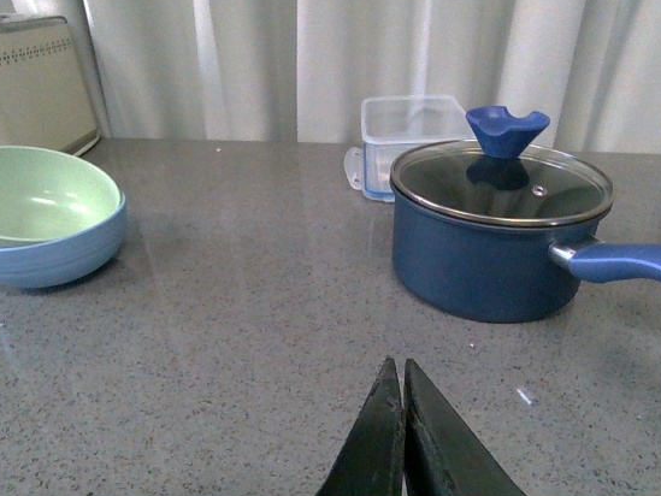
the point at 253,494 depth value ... 245 mm
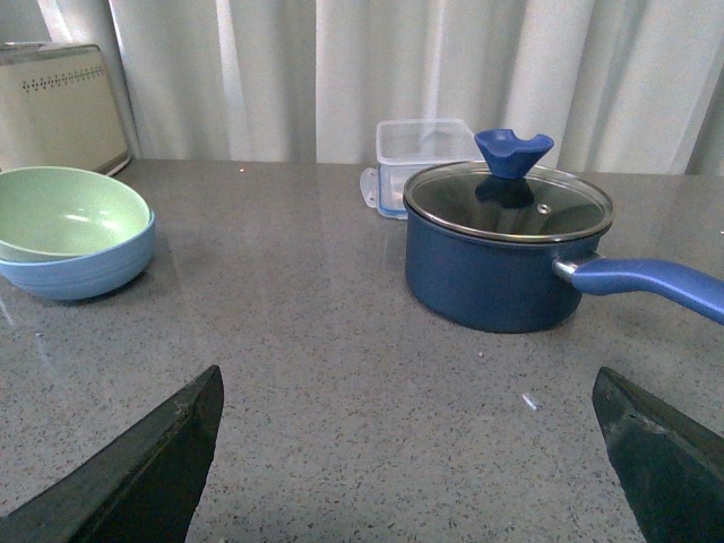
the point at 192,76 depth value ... 728 mm
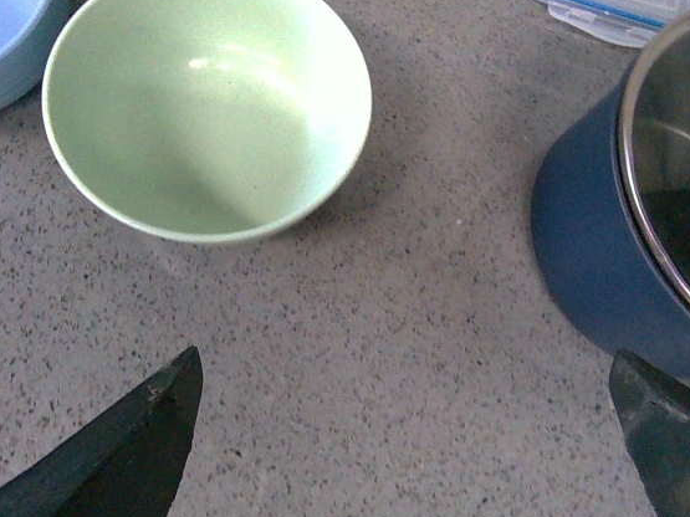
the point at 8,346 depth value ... 227 mm
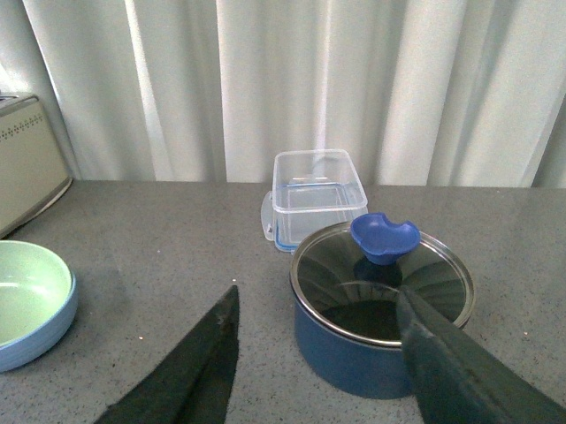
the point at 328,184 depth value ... 681 mm
